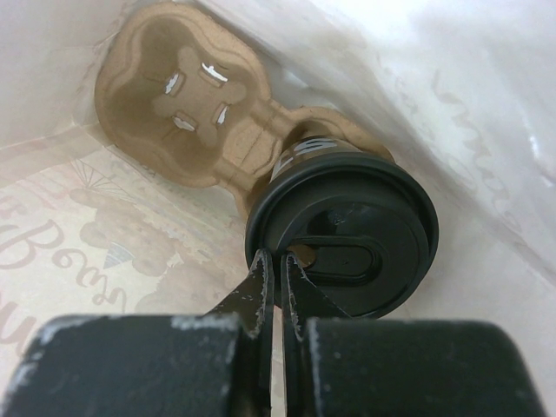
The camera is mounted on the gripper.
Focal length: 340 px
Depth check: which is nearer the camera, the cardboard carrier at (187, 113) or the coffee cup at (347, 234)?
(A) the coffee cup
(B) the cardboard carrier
(A) the coffee cup
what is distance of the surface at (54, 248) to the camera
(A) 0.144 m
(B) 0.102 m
(A) 0.144 m
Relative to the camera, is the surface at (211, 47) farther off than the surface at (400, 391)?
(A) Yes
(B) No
(A) Yes
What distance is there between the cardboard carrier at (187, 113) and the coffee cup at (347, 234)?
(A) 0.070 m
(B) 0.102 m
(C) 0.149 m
(C) 0.149 m
